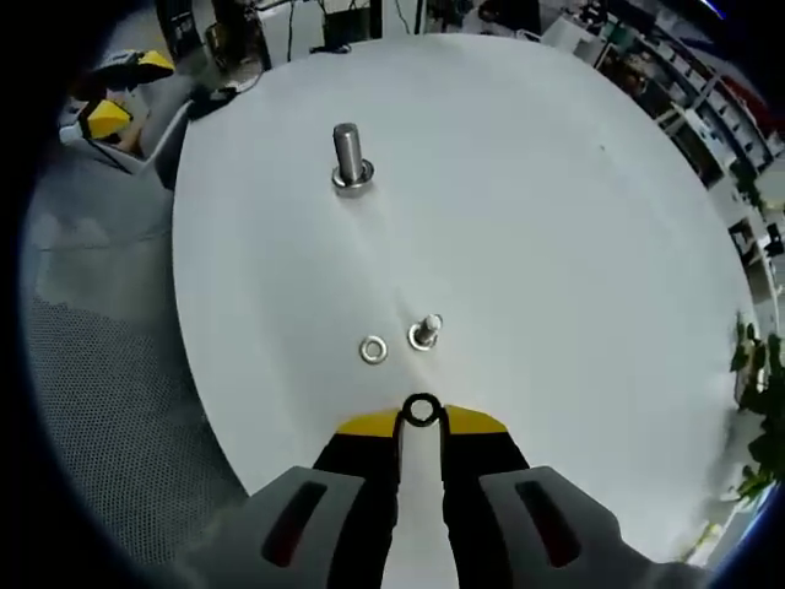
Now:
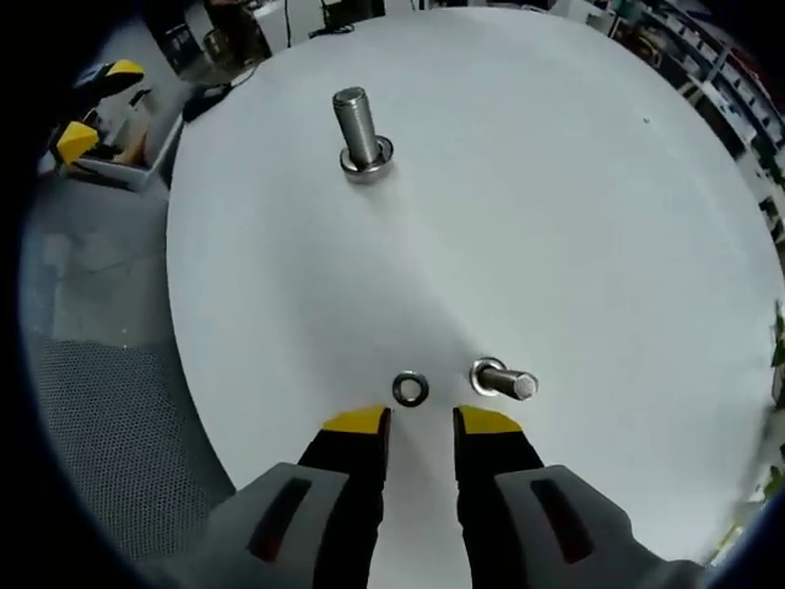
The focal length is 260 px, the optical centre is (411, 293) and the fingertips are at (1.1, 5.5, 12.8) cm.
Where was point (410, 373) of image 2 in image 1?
[374, 339]
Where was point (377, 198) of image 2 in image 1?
[359, 210]
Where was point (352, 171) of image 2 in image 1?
[340, 185]
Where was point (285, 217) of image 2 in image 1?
[283, 218]
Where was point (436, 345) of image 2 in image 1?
[400, 330]
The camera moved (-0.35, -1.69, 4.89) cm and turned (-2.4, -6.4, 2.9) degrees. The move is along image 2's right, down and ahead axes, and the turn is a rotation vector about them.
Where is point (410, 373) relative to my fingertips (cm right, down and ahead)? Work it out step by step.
Match in image 1: (374, 339)
Lens distortion: small
With the camera's turn undone = (374, 339) rotated by (2.4, 6.4, -2.9) degrees = (405, 329)
Parallax in y = 329 - 373 = -44 px
Pixels from centre = 329 - 293 = 36 px
Depth = (focal length * move down - pixels from centre * move ahead) / parallax = (260 * (-1.69) - 36 * 4.89) / (-44) = (-439.4 - 176.04) / (-44) = -615.44 / (-44) = 14.0 cm
Right of the camera ≈ -0.1 cm
Down from the camera ≈ 4.5 cm
From the fingertips = (right, down, depth) - fingertips = (-0.1, 4.5, 14.0) - (1.1, 5.5, 12.8) = (-1.2, -1.0, 1.2) cm
Between the fingers? maybe
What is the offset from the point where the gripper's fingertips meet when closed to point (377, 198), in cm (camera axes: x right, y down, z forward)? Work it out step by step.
Match in image 1: (359, 210)
Lens distortion: small
With the camera's turn undone = (359, 210) rotated by (2.4, 6.4, -2.9) degrees = (384, 201)
Parallax in x = 384 - 377 = 7 px, too small to triangulate
Depth by eye ≈ 16.0 cm
Right of the camera ≈ -2.3 cm
Down from the camera ≈ -6.2 cm
From the fingertips = (right, down, depth) - fingertips = (-2.3, -6.2, 16.0) - (1.1, 5.5, 12.8) = (-3.4, -11.7, 3.2) cm
Between the fingers? no
